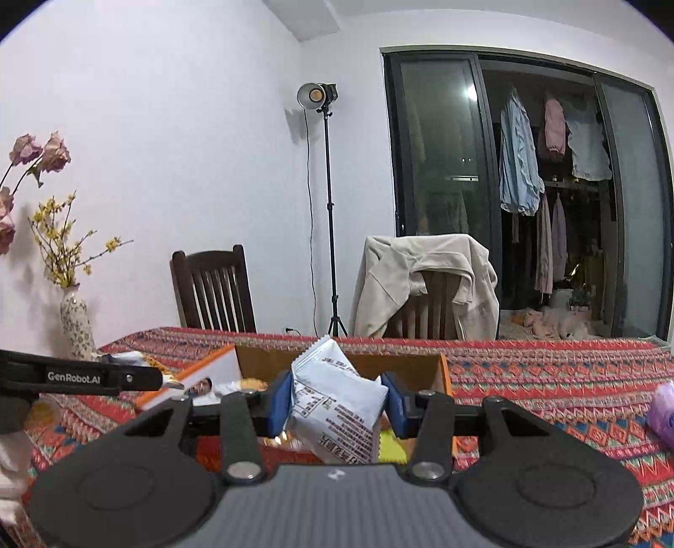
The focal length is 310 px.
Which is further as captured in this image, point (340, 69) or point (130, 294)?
point (340, 69)

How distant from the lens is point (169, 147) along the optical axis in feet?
2.821

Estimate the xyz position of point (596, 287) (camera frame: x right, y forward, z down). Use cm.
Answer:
(304.2, 274.5, -20.8)

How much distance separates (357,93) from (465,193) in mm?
966

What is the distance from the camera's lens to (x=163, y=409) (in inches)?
3.10

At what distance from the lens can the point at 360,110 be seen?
1.727 m

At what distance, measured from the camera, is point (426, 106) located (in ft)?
5.685

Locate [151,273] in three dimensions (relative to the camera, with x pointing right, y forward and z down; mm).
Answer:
(-578, 846, -96)

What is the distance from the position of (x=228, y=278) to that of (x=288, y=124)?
108.4cm

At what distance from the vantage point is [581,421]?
295mm

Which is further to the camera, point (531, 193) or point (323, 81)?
point (531, 193)

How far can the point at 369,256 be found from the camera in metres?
1.207

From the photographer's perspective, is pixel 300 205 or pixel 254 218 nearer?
pixel 254 218

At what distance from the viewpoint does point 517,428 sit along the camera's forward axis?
74 mm

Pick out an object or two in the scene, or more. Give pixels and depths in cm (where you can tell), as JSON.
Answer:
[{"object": "purple packet", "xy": [664, 405]}, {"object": "light stand", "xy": [331, 211], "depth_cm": 181.3}]

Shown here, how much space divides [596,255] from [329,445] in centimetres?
404.6

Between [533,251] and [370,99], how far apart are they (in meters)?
2.216

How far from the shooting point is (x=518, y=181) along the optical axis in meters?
2.027
